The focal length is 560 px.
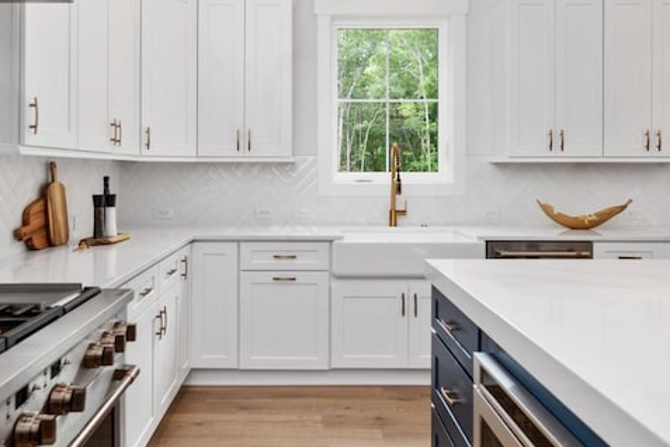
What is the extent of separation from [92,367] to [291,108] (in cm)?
257

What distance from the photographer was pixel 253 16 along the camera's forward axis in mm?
3549

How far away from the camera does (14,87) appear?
1.85 meters

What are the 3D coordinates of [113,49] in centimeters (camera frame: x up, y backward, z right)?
(89, -279, -114)

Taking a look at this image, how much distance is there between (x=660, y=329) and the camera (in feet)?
3.82

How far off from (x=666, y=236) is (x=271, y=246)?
2.28m

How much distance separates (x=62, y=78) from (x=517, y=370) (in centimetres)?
195

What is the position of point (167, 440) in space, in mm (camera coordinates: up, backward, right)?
(-1044, -2706, -808)

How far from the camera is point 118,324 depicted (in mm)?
1622

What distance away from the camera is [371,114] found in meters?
4.14

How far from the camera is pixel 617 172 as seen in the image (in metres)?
4.07

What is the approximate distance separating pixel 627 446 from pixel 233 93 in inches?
126

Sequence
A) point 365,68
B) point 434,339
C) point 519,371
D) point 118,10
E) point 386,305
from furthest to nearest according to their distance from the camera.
point 365,68 > point 386,305 > point 118,10 > point 434,339 > point 519,371

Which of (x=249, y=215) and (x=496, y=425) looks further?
(x=249, y=215)

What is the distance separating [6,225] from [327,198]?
2187mm

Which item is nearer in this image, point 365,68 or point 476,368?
point 476,368

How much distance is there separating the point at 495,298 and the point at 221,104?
259 centimetres

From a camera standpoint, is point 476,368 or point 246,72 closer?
point 476,368

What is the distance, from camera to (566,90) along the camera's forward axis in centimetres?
370

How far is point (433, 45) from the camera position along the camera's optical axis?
13.5 feet

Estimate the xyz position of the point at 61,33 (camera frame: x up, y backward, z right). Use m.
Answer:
(0.76, -2.13, -1.09)

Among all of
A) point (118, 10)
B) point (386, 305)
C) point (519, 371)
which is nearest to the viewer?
point (519, 371)

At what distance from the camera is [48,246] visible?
8.58 feet
